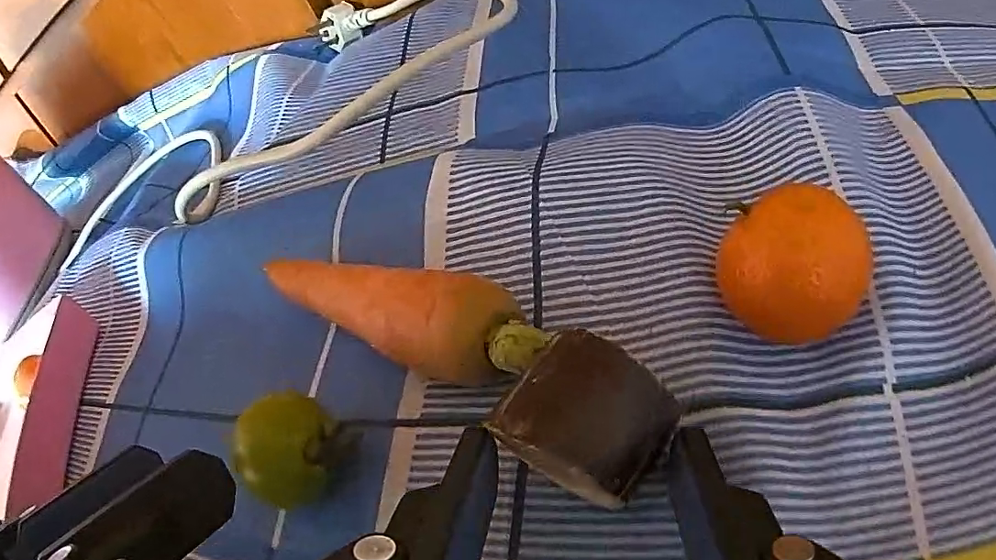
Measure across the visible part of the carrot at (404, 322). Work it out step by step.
Physical span ≈ 2.7 cm
Edges: (400, 364), (410, 269)
Span in pixels = √((410 - 400)² + (364 - 269)²) = 96 px
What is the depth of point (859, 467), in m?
0.113
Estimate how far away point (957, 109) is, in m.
0.167
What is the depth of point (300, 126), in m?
0.263
